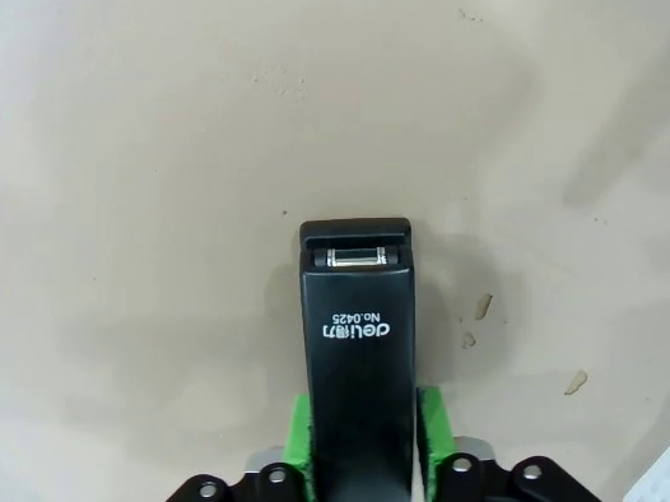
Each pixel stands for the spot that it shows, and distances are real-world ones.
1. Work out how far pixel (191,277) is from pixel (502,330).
110 mm
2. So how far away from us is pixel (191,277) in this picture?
149 mm
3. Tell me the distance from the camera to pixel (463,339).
156 mm
